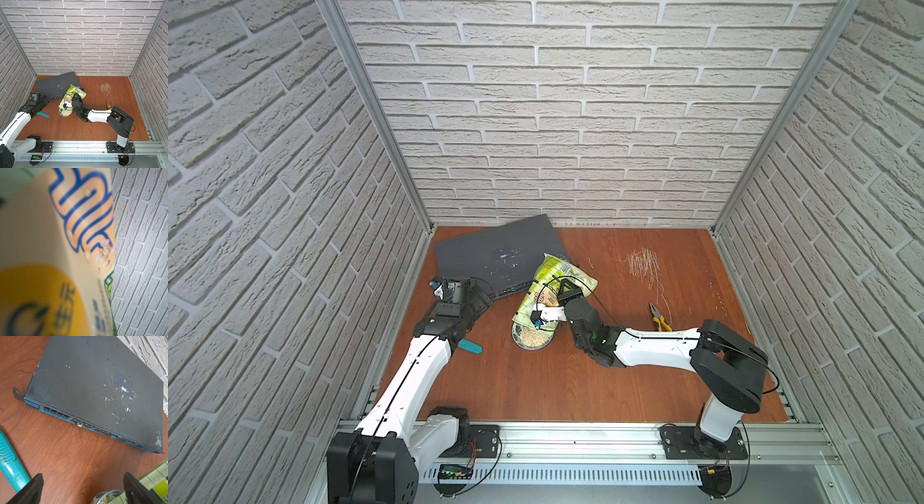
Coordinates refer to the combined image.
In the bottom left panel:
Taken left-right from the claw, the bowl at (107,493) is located 5 centimetres right.
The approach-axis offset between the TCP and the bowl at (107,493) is 5 centimetres.
